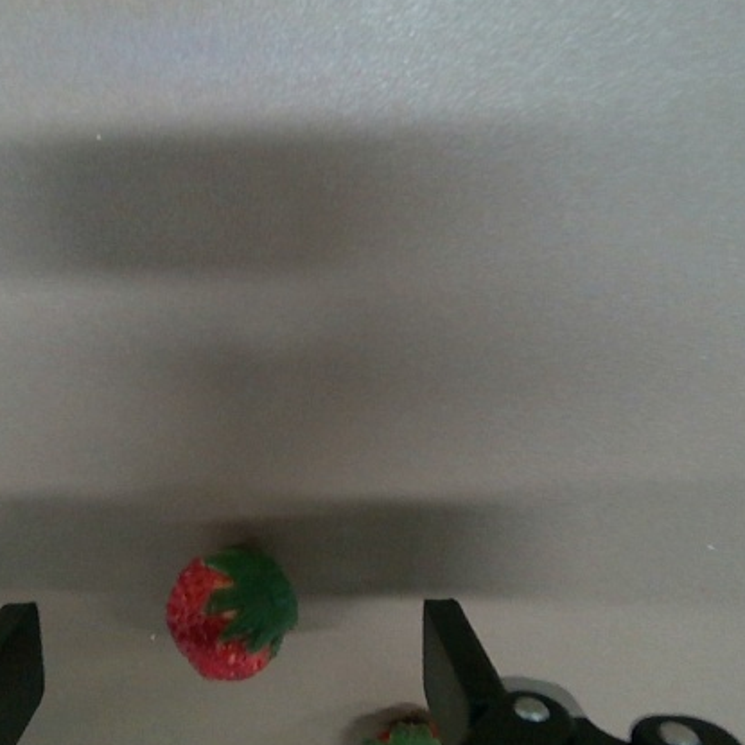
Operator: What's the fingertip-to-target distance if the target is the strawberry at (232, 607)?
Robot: approximately 7 millimetres
